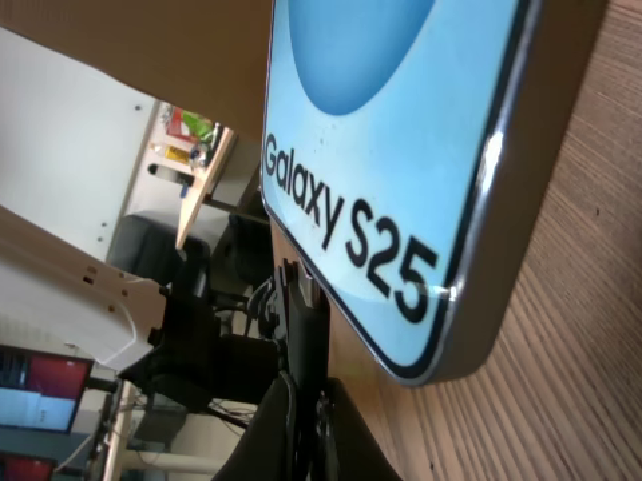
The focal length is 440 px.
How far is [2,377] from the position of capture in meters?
1.392

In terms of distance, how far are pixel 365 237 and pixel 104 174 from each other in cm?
281.6

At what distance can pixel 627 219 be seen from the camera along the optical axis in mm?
202

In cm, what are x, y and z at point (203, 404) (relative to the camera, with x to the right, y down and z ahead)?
(-10.1, 14.2, 37.3)

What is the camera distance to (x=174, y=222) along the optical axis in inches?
109.20

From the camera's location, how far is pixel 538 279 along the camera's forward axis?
0.234 m

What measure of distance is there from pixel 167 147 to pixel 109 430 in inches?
57.16

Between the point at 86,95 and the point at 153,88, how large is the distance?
191.4cm

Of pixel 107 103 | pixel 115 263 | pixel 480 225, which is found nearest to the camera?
pixel 480 225

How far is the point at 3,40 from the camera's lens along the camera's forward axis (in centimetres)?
209.8

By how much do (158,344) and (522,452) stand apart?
259mm

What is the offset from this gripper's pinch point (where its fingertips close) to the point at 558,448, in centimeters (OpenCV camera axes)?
(11.1, 6.1, 10.5)

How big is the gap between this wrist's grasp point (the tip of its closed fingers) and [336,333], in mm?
316

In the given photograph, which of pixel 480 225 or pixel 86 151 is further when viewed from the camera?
pixel 86 151

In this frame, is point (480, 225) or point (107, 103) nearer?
point (480, 225)

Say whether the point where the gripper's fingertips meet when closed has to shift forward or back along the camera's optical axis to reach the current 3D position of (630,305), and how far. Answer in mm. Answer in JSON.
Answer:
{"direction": "forward", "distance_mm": 96}

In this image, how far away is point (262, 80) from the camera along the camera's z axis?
30.26 inches

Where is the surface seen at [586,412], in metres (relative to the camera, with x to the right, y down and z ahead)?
(0.118, 0.076, 0.194)

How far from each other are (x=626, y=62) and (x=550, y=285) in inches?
4.77

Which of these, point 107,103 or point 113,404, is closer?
point 113,404

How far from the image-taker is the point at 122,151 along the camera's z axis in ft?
8.150

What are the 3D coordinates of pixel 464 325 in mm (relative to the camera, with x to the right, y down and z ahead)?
(13, 8, 40)

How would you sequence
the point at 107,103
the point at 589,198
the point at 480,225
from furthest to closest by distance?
the point at 107,103
the point at 589,198
the point at 480,225

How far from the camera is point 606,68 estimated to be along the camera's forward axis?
23.4 cm

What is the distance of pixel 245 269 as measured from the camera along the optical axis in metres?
2.468

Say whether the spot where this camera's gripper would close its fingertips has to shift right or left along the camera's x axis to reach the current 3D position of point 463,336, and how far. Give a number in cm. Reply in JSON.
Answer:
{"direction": "right", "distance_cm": 1.6}

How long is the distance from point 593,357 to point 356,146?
0.198 metres
